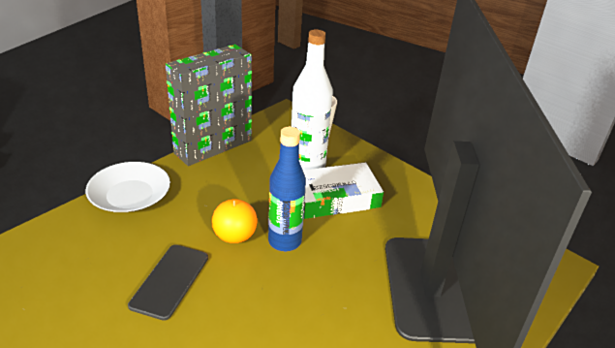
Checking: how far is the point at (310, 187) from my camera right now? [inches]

42.9 inches

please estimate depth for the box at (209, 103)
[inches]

44.8 inches

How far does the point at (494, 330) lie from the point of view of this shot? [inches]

27.0 inches

